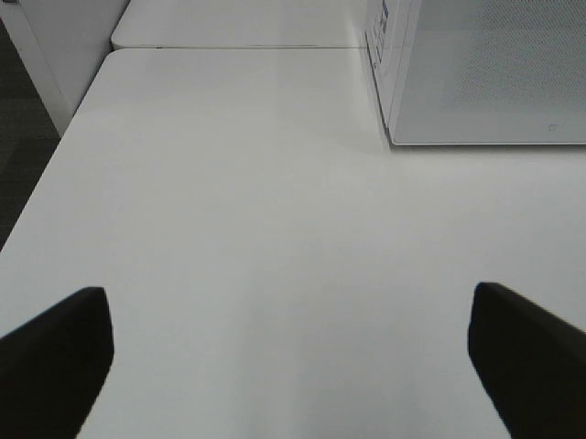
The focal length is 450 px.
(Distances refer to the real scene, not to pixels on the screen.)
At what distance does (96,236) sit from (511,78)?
17.23 inches

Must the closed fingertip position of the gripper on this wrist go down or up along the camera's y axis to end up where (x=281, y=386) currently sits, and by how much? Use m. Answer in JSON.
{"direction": "down", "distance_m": 0.107}

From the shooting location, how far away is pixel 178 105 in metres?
0.591

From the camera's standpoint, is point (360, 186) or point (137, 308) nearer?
point (137, 308)

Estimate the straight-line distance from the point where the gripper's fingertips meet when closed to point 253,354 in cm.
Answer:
25.1

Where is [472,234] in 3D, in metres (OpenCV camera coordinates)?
(0.175, 0.034, 0.441)

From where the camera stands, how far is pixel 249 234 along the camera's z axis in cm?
43.9

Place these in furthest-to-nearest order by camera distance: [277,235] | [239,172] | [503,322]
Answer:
[239,172], [277,235], [503,322]

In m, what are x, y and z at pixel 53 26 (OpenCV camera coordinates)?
(-0.281, -0.204, 0.539)

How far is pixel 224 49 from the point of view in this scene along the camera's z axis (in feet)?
2.264

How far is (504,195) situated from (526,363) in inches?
16.51

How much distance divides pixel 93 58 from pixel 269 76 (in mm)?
252

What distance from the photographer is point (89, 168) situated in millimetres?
506

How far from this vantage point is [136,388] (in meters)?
0.336

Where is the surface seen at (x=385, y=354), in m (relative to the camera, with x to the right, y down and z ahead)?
(0.073, 0.121, 0.354)

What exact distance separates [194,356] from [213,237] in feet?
0.390

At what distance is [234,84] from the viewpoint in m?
0.625

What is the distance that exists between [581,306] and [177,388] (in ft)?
1.106

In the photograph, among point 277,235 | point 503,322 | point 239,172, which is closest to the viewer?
point 503,322

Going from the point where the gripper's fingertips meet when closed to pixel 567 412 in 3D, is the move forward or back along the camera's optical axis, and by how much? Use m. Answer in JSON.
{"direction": "back", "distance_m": 0.037}

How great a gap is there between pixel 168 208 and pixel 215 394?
20.0cm

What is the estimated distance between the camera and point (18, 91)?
1865 millimetres

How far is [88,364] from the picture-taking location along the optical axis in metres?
0.107

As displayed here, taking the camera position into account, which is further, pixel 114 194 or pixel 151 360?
pixel 114 194

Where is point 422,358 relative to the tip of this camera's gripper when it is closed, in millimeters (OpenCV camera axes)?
(102, 91, 232)

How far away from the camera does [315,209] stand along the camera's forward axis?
46.3 cm

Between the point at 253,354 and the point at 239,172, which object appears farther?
the point at 239,172
